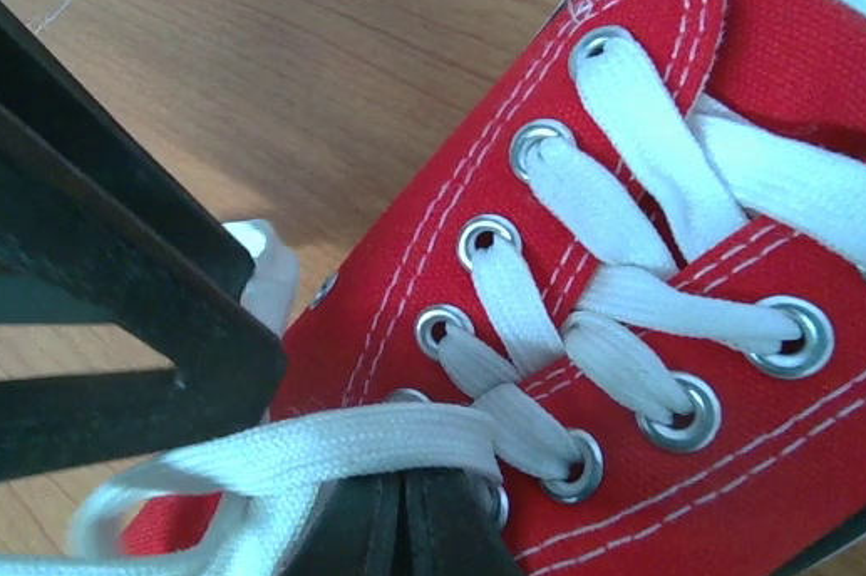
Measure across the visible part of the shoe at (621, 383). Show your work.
Real size ~ 7.8 cm
Opposite edges: (415, 180), (808, 566)
Size in pixels = sqrt((808 - 415)**2 + (566 - 180)**2) = 551 px
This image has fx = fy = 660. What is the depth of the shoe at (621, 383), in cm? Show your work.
Depth = focal length * real size / size in pixels = 660 * 7.8 / 551 = 9.3 cm
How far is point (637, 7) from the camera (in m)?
0.094
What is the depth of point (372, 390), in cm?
10.2
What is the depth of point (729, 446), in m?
0.079
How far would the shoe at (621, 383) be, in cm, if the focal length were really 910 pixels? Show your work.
Depth = focal length * real size / size in pixels = 910 * 7.8 / 551 = 12.9 cm
